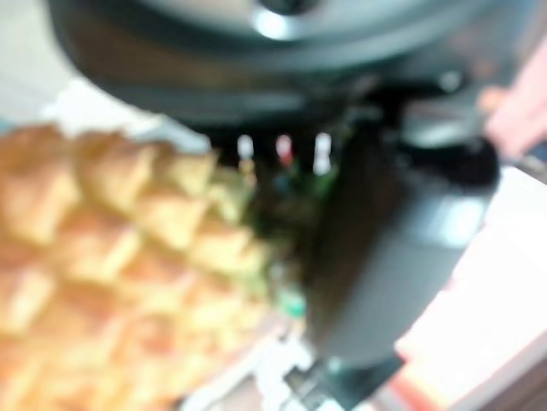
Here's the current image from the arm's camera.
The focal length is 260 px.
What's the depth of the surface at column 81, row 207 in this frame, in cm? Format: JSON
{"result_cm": 6.4}
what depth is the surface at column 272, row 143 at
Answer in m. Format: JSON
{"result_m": 0.098}
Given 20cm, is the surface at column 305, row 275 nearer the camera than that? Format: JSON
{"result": true}
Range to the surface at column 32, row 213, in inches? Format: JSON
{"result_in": 2.3}
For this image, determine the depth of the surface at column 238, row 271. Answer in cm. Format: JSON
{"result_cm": 8.5}
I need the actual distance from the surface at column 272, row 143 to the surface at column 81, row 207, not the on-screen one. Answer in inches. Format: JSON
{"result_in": 2.4}
